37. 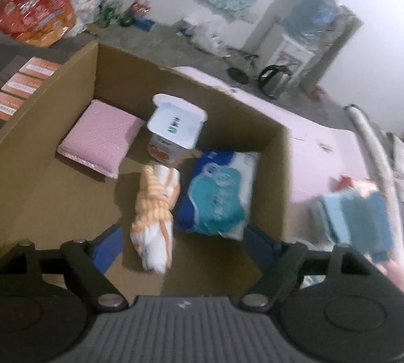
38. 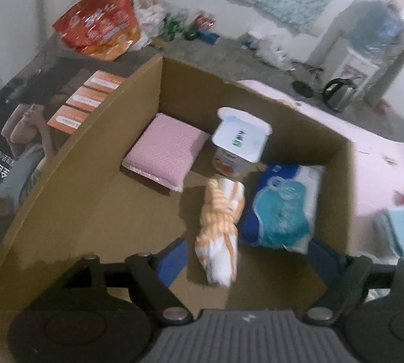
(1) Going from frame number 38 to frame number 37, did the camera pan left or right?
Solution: right
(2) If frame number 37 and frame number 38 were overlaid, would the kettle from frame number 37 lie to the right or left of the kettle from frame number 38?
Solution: left
